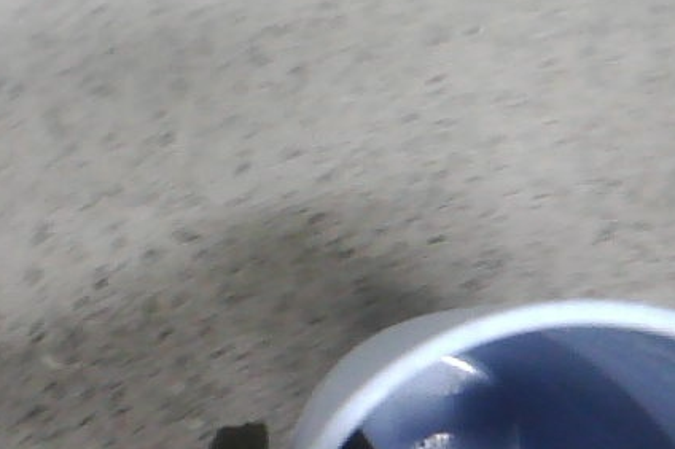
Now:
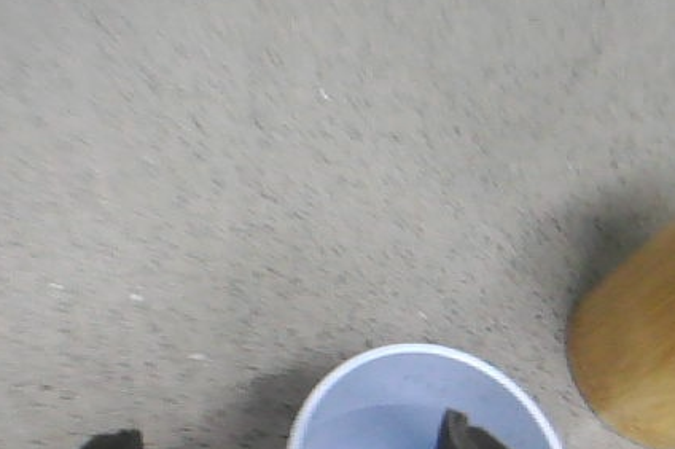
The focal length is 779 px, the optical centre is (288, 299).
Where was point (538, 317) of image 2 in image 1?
out of view
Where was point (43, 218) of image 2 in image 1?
out of view
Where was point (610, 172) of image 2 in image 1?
out of view
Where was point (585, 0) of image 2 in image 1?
out of view
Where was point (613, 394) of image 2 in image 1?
out of view
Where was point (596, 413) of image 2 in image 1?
out of view
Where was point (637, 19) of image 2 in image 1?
out of view
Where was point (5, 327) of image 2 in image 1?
out of view
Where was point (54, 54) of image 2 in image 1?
out of view
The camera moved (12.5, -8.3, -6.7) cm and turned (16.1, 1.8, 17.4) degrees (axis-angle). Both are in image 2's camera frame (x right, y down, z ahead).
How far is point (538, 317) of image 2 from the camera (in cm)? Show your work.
In image 1: out of view, so can't triangulate
Estimated depth ≈ 34.9 cm
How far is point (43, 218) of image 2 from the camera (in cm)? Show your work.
In image 1: out of view, so can't triangulate
Estimated depth ≈ 33.7 cm
